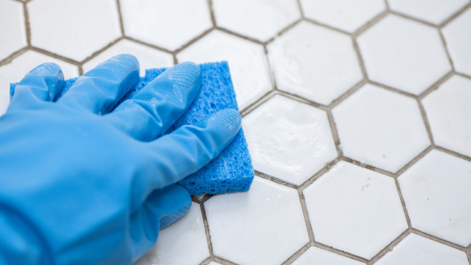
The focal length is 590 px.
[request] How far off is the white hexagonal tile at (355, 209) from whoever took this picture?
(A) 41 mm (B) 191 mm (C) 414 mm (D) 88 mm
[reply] (C) 414 mm
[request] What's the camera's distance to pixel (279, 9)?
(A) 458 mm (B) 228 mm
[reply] (A) 458 mm
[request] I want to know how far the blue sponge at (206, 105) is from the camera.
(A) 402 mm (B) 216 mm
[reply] (A) 402 mm
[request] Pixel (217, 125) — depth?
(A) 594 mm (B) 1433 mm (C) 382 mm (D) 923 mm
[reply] (C) 382 mm
